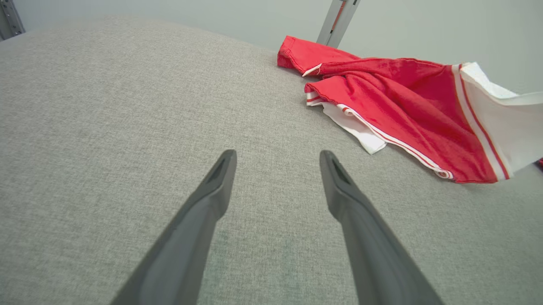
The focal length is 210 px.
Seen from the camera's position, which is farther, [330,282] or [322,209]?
[322,209]

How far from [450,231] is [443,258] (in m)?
0.036

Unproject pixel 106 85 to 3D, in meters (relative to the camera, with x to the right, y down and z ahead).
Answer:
(-0.168, -0.062, 0.205)

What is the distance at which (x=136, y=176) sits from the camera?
0.502 ft

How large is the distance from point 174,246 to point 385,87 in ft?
0.977

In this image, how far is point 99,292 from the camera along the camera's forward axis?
0.361 ft

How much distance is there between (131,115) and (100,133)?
3.0cm

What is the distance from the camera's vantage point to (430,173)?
246 mm

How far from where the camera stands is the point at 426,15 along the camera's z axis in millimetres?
620

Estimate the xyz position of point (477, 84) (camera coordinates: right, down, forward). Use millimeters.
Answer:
(229, -70, 219)

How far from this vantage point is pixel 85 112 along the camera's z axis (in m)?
0.177

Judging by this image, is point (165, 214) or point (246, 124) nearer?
point (165, 214)

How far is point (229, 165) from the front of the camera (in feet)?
0.309

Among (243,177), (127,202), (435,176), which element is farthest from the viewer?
(435,176)

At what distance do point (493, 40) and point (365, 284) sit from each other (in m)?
1.033

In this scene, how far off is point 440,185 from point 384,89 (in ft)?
0.447

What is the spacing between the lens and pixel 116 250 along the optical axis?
0.403 ft

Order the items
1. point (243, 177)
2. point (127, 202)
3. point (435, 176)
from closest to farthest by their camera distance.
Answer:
point (127, 202), point (243, 177), point (435, 176)

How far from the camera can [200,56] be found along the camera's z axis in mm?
294

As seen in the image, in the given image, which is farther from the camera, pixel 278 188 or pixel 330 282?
pixel 278 188

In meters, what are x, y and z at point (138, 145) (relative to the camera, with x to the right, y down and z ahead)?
(-0.110, -0.001, 0.170)

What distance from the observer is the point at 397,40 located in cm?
67.2

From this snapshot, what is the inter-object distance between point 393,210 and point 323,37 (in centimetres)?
63.4
